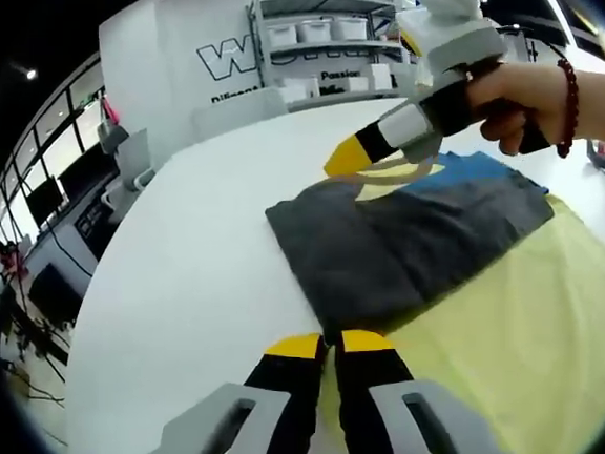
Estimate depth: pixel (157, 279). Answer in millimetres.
194 mm
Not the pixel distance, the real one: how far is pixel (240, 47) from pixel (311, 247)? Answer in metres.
2.626 m
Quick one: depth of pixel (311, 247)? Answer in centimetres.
17.3 cm
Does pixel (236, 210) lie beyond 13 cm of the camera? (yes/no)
Yes
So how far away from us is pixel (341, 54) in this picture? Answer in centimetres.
211.6 cm
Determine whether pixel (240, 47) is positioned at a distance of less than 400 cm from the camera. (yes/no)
Yes
